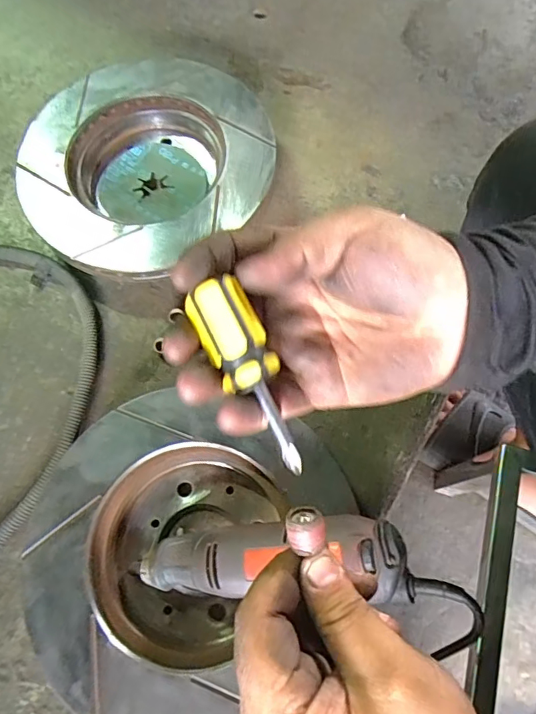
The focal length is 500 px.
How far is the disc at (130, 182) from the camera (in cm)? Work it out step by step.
Edges: (16, 168), (275, 168)
True size: about 27.1 cm
Size in the image = 275 - 16 = 259 px
Distance from the camera = focal length * true size / size in the image = 500 * 27.1 / 259 = 52.3 cm
